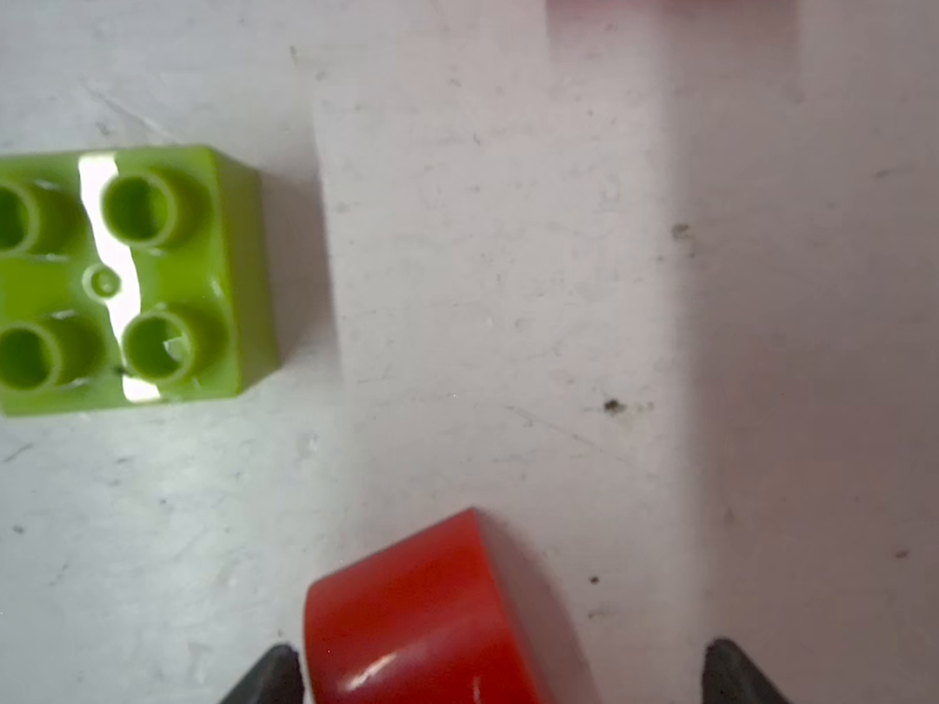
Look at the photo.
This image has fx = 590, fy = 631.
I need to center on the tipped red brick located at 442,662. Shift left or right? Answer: Left.
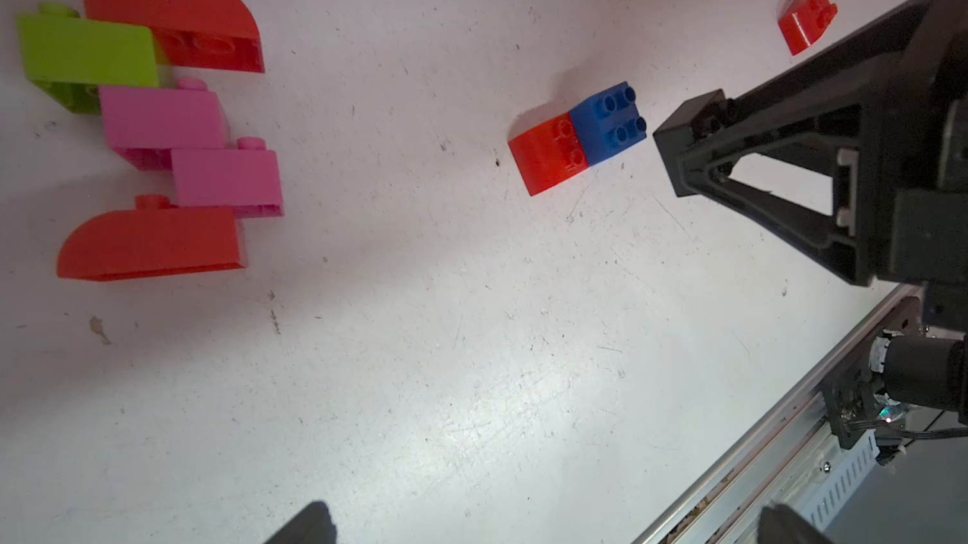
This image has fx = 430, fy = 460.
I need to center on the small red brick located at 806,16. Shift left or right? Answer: Right.
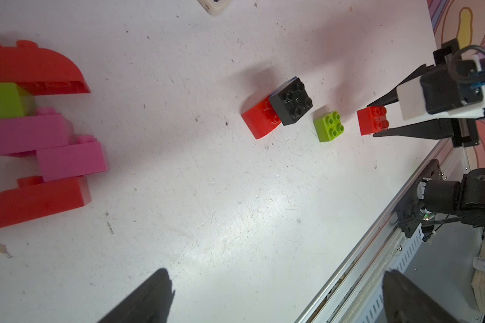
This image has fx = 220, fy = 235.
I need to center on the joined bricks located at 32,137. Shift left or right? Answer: Left.
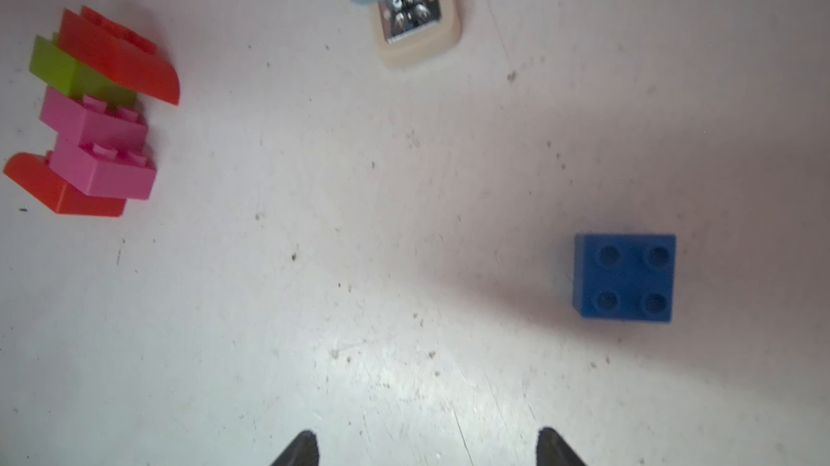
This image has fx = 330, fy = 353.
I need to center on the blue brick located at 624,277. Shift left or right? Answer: Right.
